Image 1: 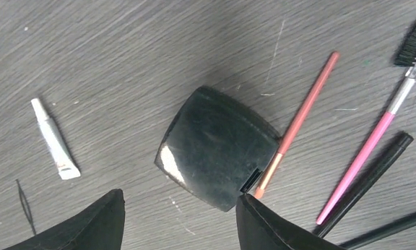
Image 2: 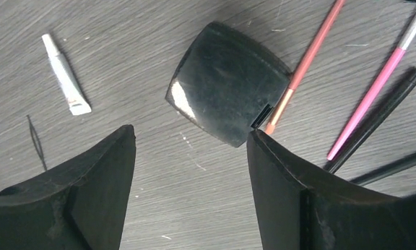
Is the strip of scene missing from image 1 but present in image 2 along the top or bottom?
bottom
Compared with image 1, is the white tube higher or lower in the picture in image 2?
higher
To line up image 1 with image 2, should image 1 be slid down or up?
up
